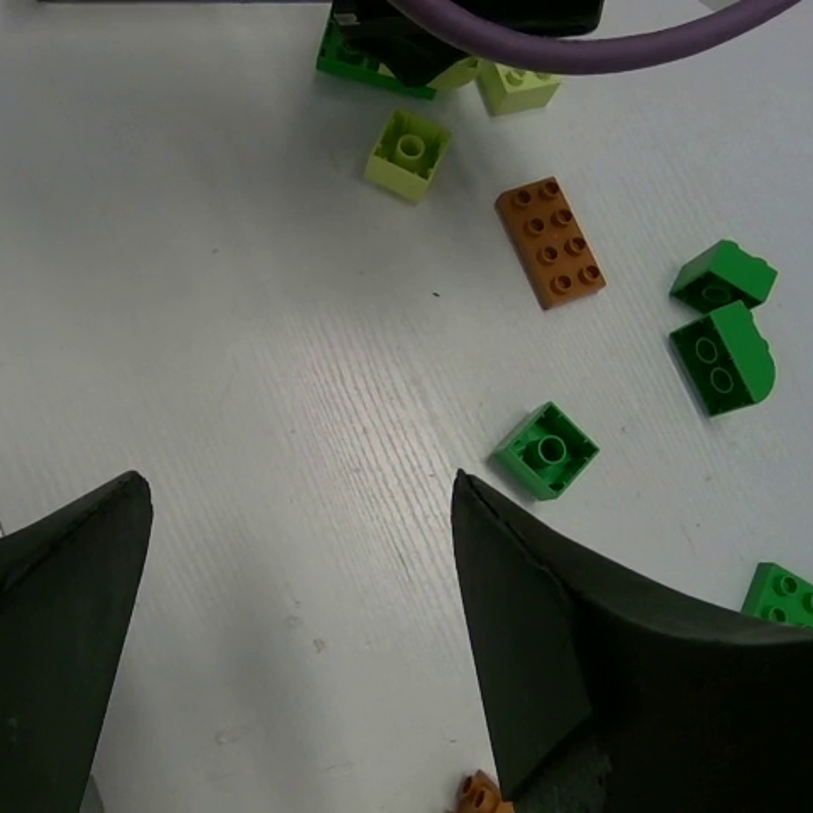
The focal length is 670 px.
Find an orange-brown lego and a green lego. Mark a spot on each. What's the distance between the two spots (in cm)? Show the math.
Orange-brown lego: pixel (551, 241), depth ≈ 33.1 cm
Green lego: pixel (546, 449), depth ≈ 30.6 cm
Difference across the image ≈ 10.4 cm
Depth difference = 33.1 − 30.6 = 2.5 cm
Distance = √(difference across the image² + depth difference²) = √(10.4² + 2.5²) = 10.7 cm
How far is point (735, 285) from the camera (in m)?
0.312
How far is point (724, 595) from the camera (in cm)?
31.3
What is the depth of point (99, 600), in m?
0.117
